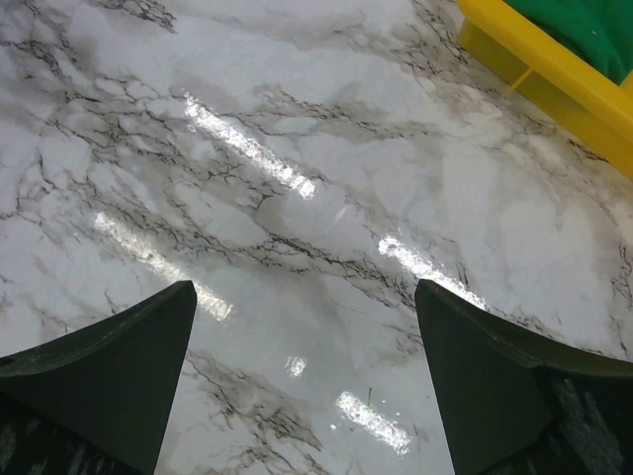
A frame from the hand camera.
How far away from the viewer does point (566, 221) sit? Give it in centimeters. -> 25.0 cm
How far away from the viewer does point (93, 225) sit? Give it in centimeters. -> 27.6 cm
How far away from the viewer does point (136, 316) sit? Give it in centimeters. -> 10.7 cm
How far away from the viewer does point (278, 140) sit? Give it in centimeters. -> 26.6 cm
